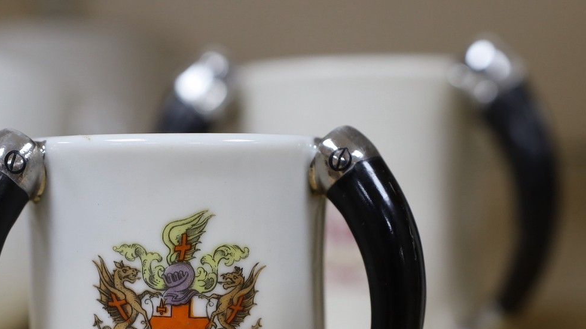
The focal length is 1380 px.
the white mug rim at (x=183, y=138) depth from viewpoint: 199 mm.
the white mug rim at (x=183, y=138) measured length: 42 mm.
